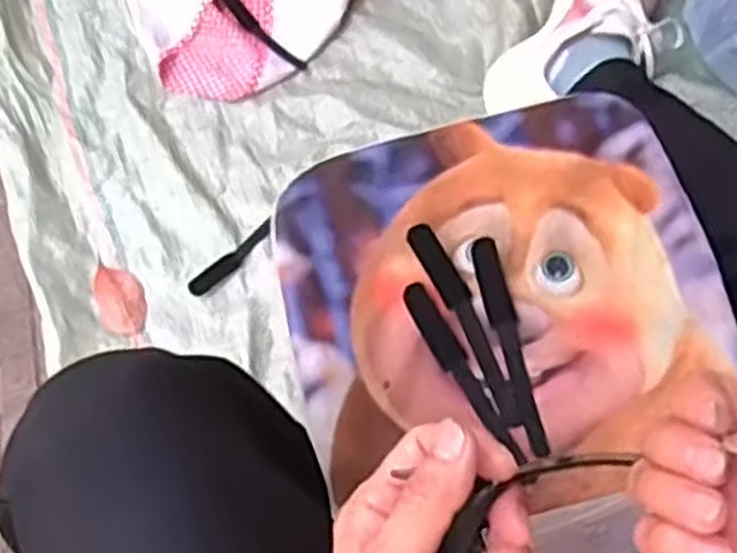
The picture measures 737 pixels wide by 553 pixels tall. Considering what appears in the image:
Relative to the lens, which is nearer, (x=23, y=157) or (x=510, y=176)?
(x=510, y=176)

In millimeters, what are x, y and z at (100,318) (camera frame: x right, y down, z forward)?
(-248, 39, 817)

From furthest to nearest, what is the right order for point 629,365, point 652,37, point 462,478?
point 652,37 > point 629,365 > point 462,478

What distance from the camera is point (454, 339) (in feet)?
1.769

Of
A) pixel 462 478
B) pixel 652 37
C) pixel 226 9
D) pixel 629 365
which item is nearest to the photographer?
pixel 462 478

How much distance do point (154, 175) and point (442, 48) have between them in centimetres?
31.8

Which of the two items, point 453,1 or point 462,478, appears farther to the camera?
point 453,1

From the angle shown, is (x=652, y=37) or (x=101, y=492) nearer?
(x=101, y=492)

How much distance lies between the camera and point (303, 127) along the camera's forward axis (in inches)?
34.66

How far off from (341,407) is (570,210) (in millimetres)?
193

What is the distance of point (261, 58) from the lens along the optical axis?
2.982 ft

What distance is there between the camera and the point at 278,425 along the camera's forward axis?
0.373 m

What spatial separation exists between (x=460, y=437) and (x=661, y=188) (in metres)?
0.323

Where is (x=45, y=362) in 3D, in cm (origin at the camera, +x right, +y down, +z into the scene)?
(-29.6, 7.9, 80.4)

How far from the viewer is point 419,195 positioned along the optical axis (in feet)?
1.880

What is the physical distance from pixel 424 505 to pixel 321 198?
1.025 ft

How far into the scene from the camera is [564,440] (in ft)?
1.701

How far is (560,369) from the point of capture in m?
0.533

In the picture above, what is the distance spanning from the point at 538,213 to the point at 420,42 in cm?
40.3

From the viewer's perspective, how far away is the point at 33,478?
330 millimetres

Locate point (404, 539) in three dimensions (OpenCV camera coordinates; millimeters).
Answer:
(12, 85, 288)

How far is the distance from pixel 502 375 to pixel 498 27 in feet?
1.582

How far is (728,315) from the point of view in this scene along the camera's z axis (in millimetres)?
528
